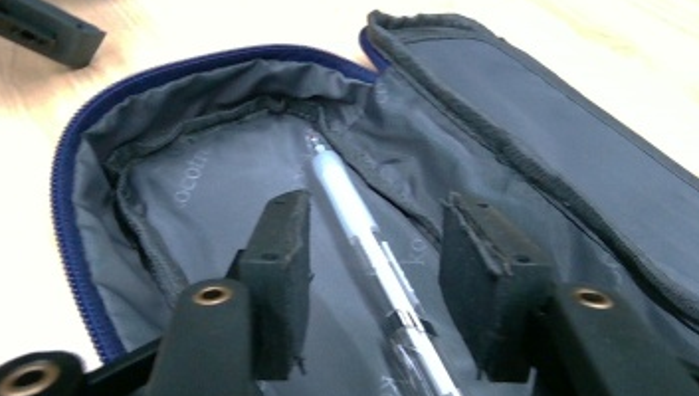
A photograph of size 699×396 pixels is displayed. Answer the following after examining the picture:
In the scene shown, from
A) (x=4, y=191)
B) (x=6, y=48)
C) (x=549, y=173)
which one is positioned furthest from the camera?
(x=6, y=48)

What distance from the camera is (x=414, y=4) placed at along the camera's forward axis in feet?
0.879

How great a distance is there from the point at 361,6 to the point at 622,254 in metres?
0.201

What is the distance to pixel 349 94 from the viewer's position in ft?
0.620

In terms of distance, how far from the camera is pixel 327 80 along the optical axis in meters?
0.185

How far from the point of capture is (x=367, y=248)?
15.9 centimetres

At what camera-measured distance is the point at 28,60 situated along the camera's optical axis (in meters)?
0.211

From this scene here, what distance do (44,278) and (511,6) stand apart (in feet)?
0.944

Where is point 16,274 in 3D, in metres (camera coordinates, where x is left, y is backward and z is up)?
(0.119, -0.150, -0.027)

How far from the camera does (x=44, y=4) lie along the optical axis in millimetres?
186

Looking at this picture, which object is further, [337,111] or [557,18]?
[557,18]

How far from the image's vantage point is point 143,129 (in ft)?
0.515

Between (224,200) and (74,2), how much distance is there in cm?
17.3

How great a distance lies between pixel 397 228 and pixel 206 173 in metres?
0.077

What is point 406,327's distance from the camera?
0.144 m

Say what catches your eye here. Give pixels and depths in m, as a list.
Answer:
- open pencil case (559, 165): 0.159 m
- pen (369, 244): 0.160 m
- wooden table (2, 222): 0.161 m

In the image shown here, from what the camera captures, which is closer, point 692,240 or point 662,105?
point 692,240

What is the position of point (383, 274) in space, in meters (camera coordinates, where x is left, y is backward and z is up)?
(-0.012, -0.153, -0.027)
